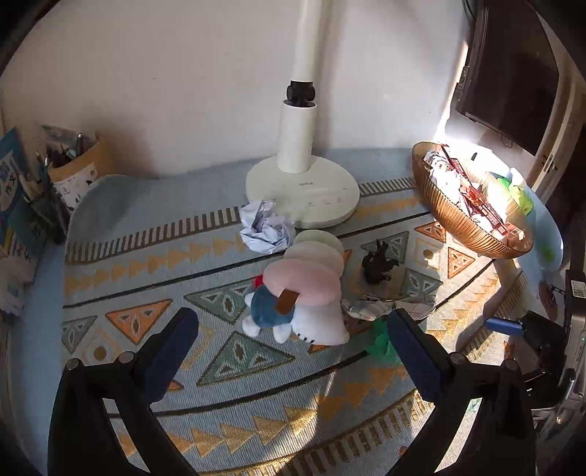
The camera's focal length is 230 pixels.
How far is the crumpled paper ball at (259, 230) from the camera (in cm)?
22.5
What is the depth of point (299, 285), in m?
0.142
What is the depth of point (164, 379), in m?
0.064
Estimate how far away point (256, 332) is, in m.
0.172
